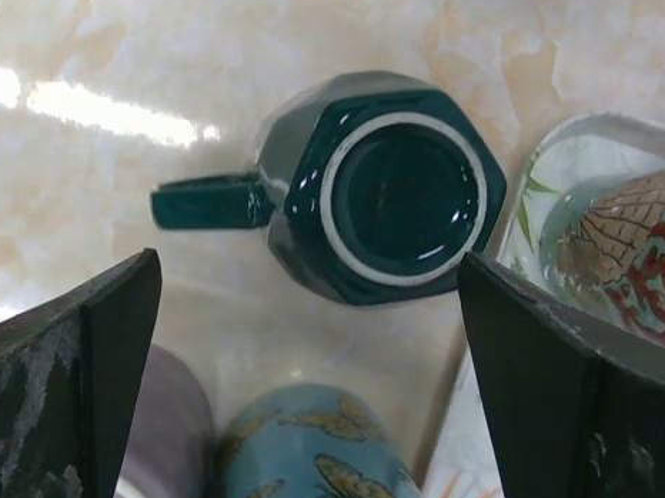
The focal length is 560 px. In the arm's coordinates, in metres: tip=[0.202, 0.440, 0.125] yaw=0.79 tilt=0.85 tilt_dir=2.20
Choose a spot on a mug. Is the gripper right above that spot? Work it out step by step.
Mug: at (373, 187)
Going straight down, the gripper lands at: (307, 266)
Offset right in the image ≈ 0.016 m
Offset up in the image ≈ 0.022 m
Image right, in the arm's axes = (cos(yaw), sin(yaw)) = (cos(0.79), sin(0.79)) = (0.704, 0.710)
Image up, in the arm's axes = (-sin(yaw), cos(yaw)) = (-0.710, 0.704)
Move = offset right × image right + offset up × image up = 0.016 × (0.704, 0.710) + 0.022 × (-0.710, 0.704) = (-0.004, 0.027) m
Goal = tip + move = (0.202, 0.440) + (-0.004, 0.027) = (0.198, 0.467) m
Distance to move = √((-0.004)² + 0.027²) = 0.027 m
Lined up (within 0.02 m)? 0.027 ≥ 0.02, so no
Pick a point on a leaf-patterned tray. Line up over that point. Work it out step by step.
Leaf-patterned tray: at (591, 146)
Going straight down, the gripper lands at: (307, 266)
Offset right in the image ≈ 0.158 m
Offset up in the image ≈ 0.040 m
Image right, in the arm's axes = (cos(yaw), sin(yaw)) = (cos(0.79), sin(0.79)) = (0.704, 0.710)
Image up, in the arm's axes = (-sin(yaw), cos(yaw)) = (-0.710, 0.704)
Move = offset right × image right + offset up × image up = 0.158 × (0.704, 0.710) + 0.040 × (-0.710, 0.704) = (0.083, 0.140) m
Goal = tip + move = (0.202, 0.440) + (0.083, 0.140) = (0.285, 0.580) m
Distance to move = √(0.083² + 0.140²) = 0.163 m
Lined up before moving (within 0.02 m)? 0.163 ≥ 0.02, so no
